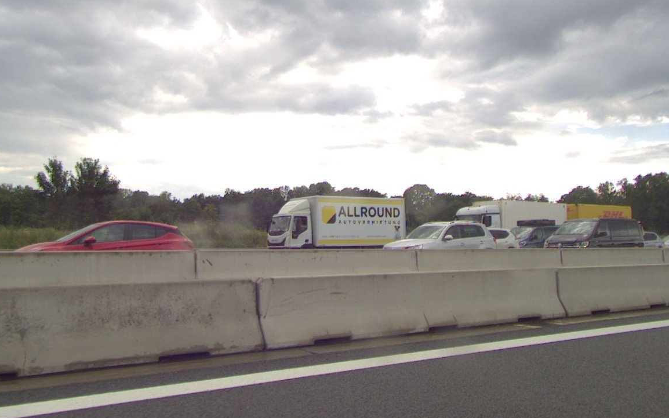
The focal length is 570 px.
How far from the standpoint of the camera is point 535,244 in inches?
702

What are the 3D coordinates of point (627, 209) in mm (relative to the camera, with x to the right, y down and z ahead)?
(24345, 79, 51964)

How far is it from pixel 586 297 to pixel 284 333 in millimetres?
6527

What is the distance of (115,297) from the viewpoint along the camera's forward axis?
576 cm

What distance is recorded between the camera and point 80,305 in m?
5.53

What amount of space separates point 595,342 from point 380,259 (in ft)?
21.8

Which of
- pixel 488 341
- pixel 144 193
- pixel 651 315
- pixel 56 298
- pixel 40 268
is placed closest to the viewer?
pixel 56 298

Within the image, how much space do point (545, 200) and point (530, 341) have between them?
3956 centimetres

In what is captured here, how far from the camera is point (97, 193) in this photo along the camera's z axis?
5278 cm

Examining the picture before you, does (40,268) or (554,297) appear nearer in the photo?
(40,268)

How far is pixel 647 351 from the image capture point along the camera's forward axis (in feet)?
24.2

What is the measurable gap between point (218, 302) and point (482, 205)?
36.6 metres

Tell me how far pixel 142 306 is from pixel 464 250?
1132 centimetres

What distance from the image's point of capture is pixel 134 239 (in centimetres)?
1234

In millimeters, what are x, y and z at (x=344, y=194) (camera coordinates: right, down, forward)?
(469, -721, 30696)

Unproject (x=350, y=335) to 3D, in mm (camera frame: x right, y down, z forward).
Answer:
(190, 1587, 7493)

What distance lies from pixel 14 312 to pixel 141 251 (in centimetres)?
527

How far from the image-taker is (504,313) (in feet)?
30.9

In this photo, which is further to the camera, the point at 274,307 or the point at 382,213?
the point at 382,213

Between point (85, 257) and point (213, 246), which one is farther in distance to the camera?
point (213, 246)

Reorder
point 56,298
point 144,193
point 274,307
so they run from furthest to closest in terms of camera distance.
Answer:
point 144,193 → point 274,307 → point 56,298

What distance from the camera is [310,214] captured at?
3016 cm

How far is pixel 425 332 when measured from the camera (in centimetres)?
804
